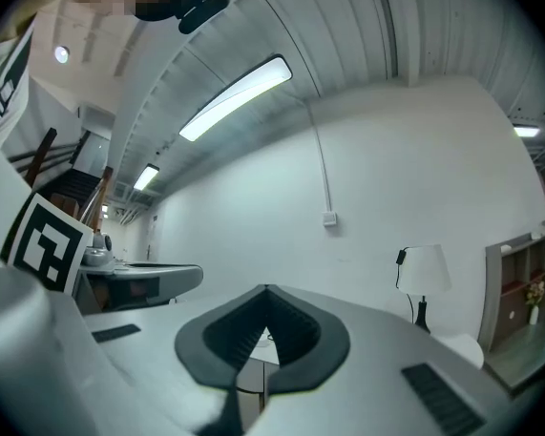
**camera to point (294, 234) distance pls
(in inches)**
approx. 39.9in

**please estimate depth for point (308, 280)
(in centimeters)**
approx. 88.8cm

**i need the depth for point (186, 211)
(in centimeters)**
approx. 196.0cm

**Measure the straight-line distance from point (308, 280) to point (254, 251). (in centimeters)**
approx. 49.1cm

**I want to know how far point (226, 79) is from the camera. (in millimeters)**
approx. 962mm

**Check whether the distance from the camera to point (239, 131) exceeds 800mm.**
yes

